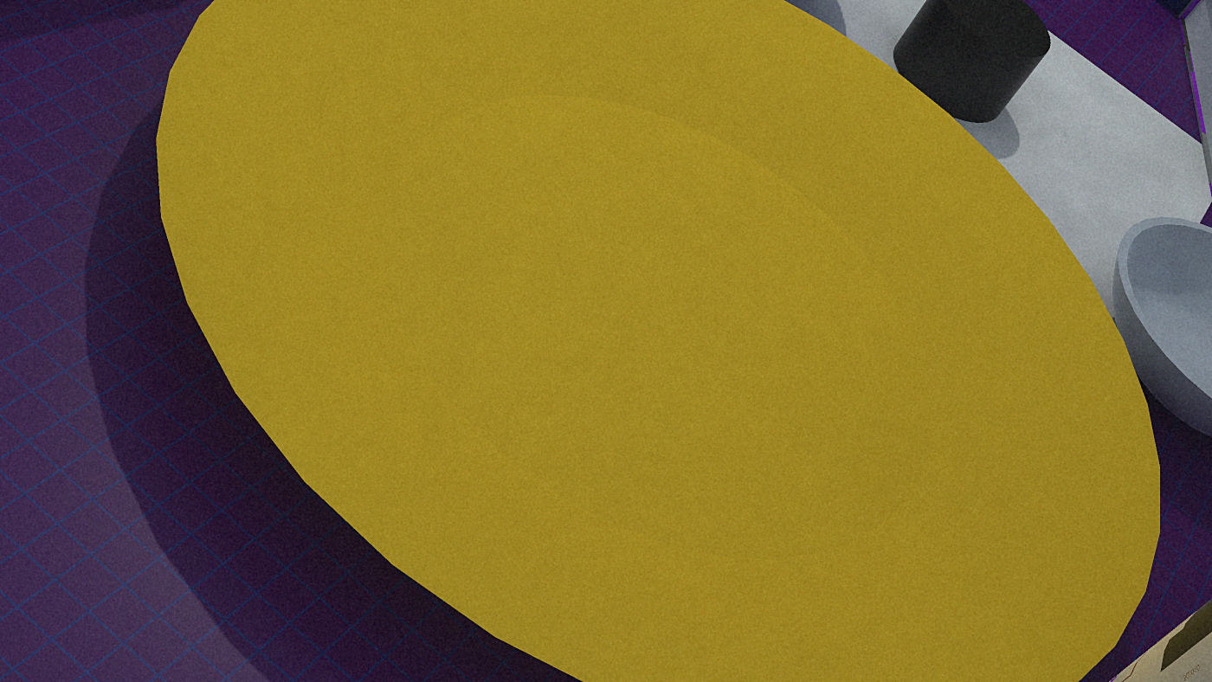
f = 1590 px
Prompt: What's the distance from my viewpoint to the point at <909, 556>? Answer in a sentence.
Response: From the look of it, the point at <909, 556> is 0.364 metres from the camera.

Prompt: Need the farther of the point at <1154, 541> and the cap near <971, 54> from the camera. Answer in a sentence.
Response: Out of the point at <1154, 541> and the cap near <971, 54>, the one further from the camera is the cap near <971, 54>.

Prompt: depth of the plate near <662, 337>
Answer in a sentence.
Response: The plate near <662, 337> lies at roughly 0.384 metres from the camera.

Prompt: Report the depth value at the point at <463, 6>. Answer in a sentence.
Response: Measured from the camera, the point at <463, 6> is 0.424 metres away.

Prompt: What is the distance between the camera and the point at <890, 524>? Answer in a sentence.
Response: The point at <890, 524> is at a depth of 0.373 metres.

Prompt: At what distance from the camera does the point at <1028, 448> appear? Answer in a sentence.
Response: Relative to the camera, the point at <1028, 448> sits at a depth of 0.401 metres.

Prompt: i need the depth for the point at <383, 11>
Answer in a sentence.
Response: From the viewpoint of this photo, the point at <383, 11> is 0.405 metres away.

Prompt: distance camera the point at <463, 397>
Answer in a sentence.
Response: The estimated depth of the point at <463, 397> from the camera is 0.345 metres.

